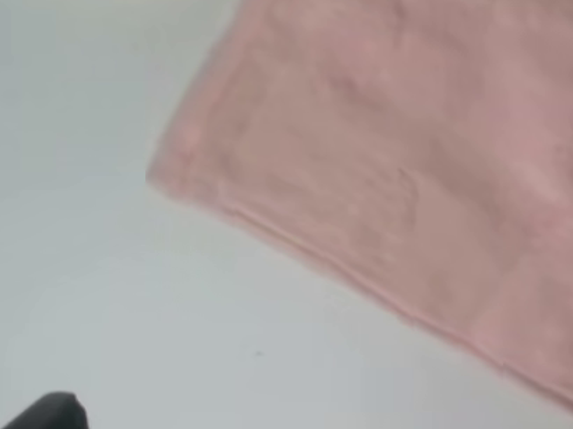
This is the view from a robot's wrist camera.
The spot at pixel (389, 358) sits 0.305 m from the camera.
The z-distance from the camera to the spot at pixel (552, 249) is 0.282 m.
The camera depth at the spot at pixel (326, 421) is 0.316 m.
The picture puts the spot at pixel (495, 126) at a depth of 0.275 m.
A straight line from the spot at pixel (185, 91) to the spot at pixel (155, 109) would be 0.012 m long.
